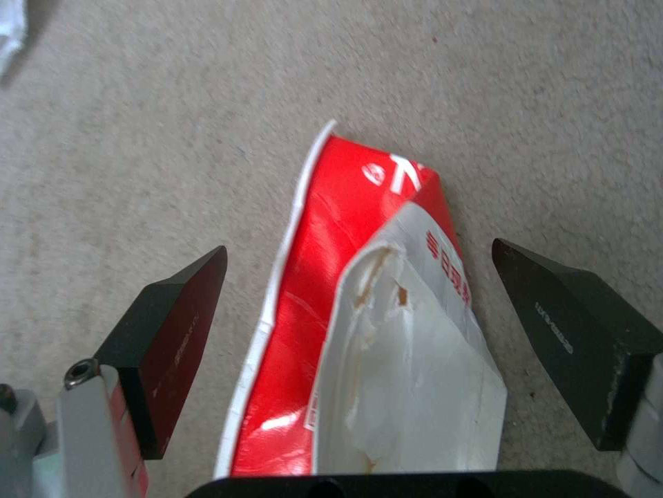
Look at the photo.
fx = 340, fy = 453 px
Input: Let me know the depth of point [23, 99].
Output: Somewhere near 244 millimetres.
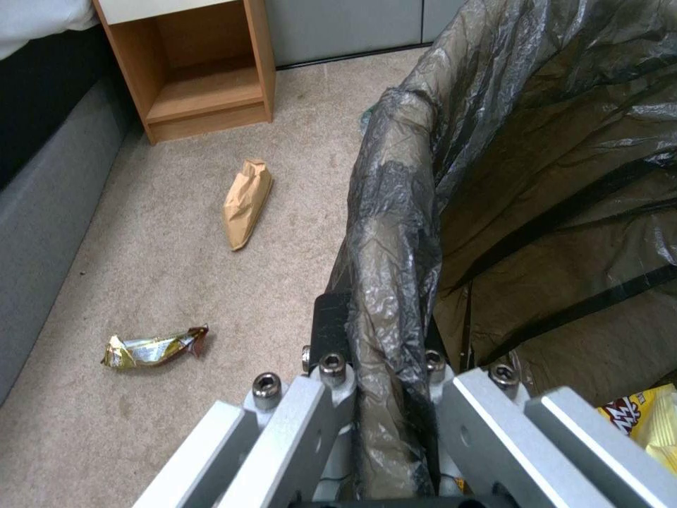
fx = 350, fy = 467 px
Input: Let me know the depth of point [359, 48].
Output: Somewhere near 1247 millimetres.
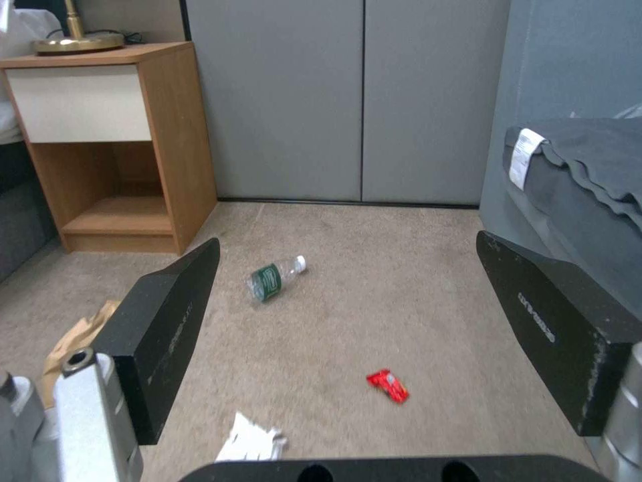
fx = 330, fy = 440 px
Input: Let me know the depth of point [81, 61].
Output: Somewhere near 788 millimetres.
